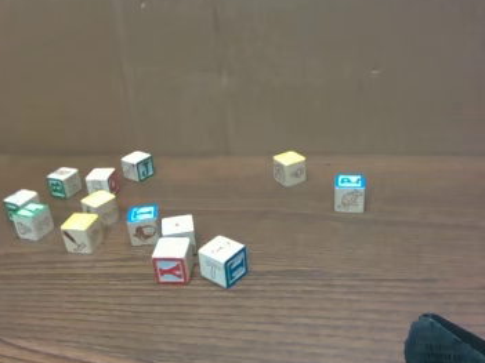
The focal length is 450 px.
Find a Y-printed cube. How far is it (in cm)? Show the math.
Position in the image: (223, 253)
Opposite edges: (200, 248), (245, 272)
Size in the image = sqrt((245 - 200)^2 + (272 - 248)^2) = 51 px
Real size: about 4.5 cm
Depth = focal length * real size / size in the image = 450 * 4.5 / 51 = 39.7 cm
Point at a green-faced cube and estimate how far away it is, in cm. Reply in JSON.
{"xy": [137, 163], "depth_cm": 59.7}
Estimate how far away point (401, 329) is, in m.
0.323
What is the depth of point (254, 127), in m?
0.628
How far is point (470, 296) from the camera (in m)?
0.344
